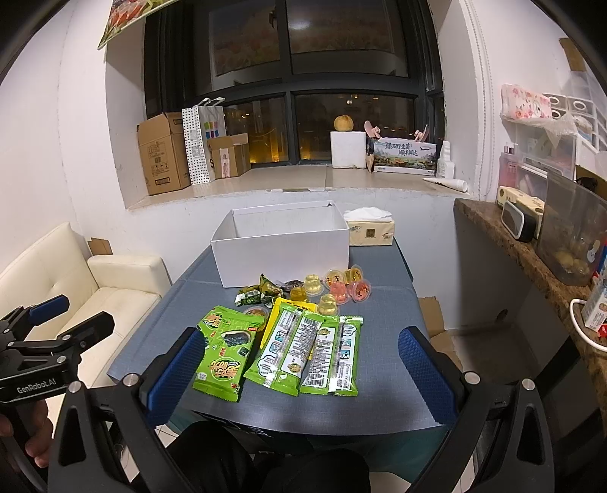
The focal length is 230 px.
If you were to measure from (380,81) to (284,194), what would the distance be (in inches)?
33.46

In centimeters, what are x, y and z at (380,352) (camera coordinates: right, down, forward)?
(13.0, 14.4, 33.7)

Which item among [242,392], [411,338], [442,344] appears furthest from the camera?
[442,344]

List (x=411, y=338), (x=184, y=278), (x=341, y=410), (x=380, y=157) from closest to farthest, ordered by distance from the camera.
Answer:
(x=411, y=338) → (x=341, y=410) → (x=184, y=278) → (x=380, y=157)

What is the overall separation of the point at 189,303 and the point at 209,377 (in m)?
0.217

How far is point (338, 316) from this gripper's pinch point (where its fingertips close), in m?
0.280

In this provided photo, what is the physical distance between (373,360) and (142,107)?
1413 millimetres

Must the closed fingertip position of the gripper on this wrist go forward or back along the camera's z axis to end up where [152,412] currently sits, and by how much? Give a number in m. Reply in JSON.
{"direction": "back", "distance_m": 0.074}

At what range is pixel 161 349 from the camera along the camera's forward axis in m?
0.359

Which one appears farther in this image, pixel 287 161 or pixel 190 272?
pixel 287 161

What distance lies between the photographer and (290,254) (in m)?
0.473

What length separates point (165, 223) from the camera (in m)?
0.861

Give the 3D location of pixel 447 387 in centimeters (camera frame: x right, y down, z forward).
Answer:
(5.1, 4.4, 6.0)

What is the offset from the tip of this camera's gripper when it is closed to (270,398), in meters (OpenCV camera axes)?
(-0.042, 0.155, 0.156)

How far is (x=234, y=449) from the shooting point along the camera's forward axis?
1.068 feet

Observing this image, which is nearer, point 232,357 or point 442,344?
point 232,357

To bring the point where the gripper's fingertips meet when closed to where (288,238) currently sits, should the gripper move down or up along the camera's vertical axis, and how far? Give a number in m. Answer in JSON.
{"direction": "up", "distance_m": 0.082}

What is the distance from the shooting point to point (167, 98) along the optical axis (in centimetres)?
96.8

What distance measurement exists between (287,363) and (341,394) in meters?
0.089

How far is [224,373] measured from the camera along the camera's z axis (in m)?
0.303

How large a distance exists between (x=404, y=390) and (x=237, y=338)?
0.877 ft

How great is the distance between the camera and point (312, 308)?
429 mm

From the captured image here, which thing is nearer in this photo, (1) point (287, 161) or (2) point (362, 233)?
(2) point (362, 233)

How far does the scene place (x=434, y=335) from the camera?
0.791m

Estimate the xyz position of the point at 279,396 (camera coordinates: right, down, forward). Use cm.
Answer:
(-2.8, 18.8, 28.8)

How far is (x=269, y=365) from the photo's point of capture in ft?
1.011

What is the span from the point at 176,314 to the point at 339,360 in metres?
0.345
